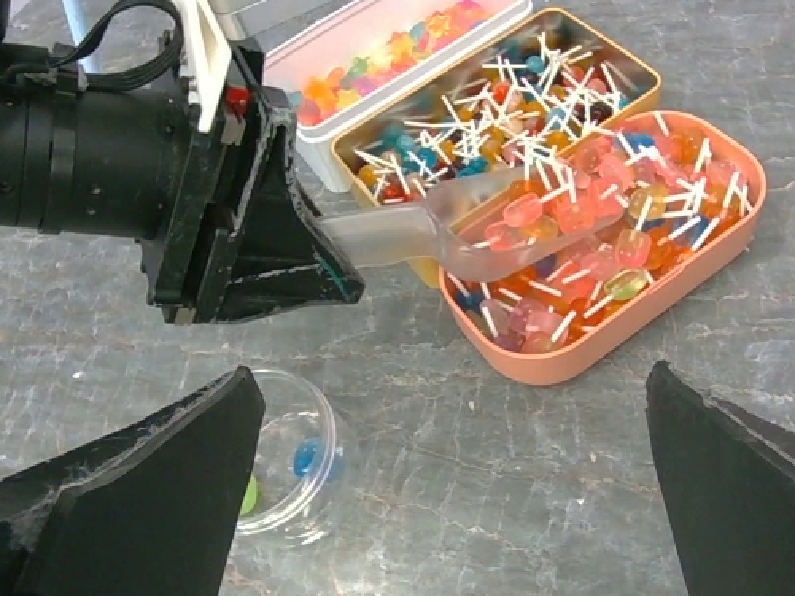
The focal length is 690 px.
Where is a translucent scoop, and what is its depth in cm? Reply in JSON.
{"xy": [403, 232], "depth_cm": 33.8}
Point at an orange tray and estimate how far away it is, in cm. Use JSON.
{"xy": [552, 367], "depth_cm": 35.5}
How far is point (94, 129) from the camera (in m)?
0.23
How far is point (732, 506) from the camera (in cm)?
10.3
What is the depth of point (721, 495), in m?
0.11
